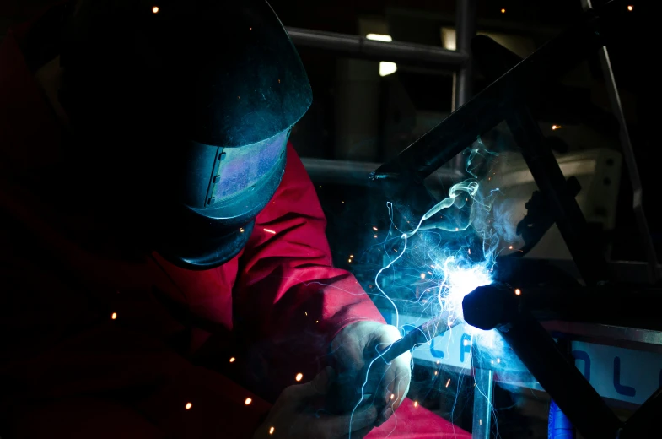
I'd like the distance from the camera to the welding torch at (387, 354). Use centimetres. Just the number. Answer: 87
